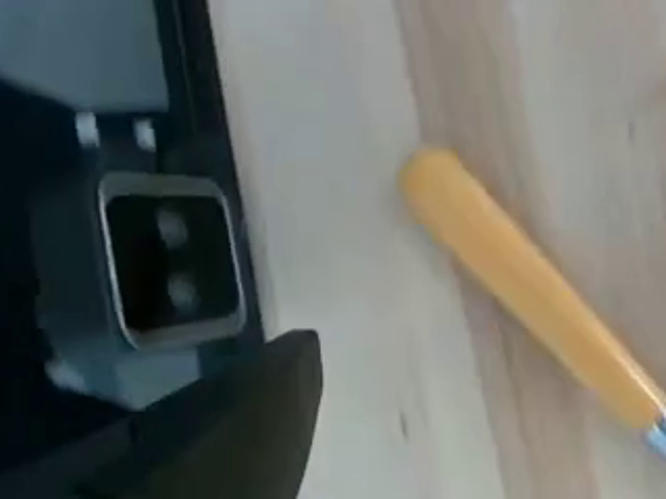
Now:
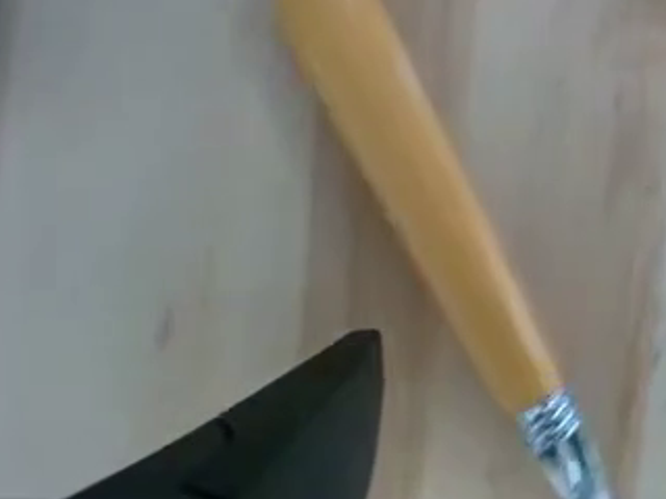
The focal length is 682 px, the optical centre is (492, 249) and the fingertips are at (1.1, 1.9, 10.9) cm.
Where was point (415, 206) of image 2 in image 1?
[529, 304]
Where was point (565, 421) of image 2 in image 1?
out of view
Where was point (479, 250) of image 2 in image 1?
[585, 323]
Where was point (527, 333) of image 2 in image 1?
[637, 376]
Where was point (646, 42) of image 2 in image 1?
out of view
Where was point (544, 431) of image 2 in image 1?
out of view
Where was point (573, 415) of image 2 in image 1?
out of view
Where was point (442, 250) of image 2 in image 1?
[556, 330]
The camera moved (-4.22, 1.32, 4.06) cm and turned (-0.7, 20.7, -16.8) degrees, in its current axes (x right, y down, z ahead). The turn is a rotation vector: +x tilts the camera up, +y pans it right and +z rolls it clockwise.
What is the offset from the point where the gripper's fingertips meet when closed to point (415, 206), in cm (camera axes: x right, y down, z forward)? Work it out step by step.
In image 1: (529, 304)
Lens distortion: small
Without the rotation = (529, 304) rotated by (0.7, -20.7, 16.8) degrees = (262, 270)
Parallax in x = 262 - 415 = -153 px
Pixels from centre = 262 - 492 = -230 px
Depth = (focal length * move right - pixels from centre * move ahead) / parallax = (682 * (-4.22) - (-230) * 4.06) / (-153) = (-2878.04 - (-933.8)) / (-153) = -1944.24 / (-153) = 12.7 cm
Right of the camera = (x - centre x) * depth / focal length = (415 - 492) * 12.7 / 682 = -1.4 cm
Down from the camera = (y - centre y) * depth / focal length = (206 - 249) * 12.7 / 682 = -0.8 cm
Offset = (right, down, depth) - fingertips = (-1.4, -0.8, 12.7) - (1.1, 1.9, 10.9) = (-2.5, -2.7, 1.8) cm
Is that point where the fingertips would close? no
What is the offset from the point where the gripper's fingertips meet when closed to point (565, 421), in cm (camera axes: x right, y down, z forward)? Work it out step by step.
In image 1: out of view, so can't triangulate
Estimated depth ≈ 12.8 cm
Right of the camera = (x - centre x) * depth / focal length = (565 - 492) * 12.8 / 682 = 1.4 cm
Down from the camera = (y - centre y) * depth / focal length = (421 - 249) * 12.8 / 682 = 3.2 cm
Offset = (right, down, depth) - fingertips = (1.4, 3.2, 12.8) - (1.1, 1.9, 10.9) = (0.3, 1.3, 1.9) cm
Is that point where the fingertips would close? no
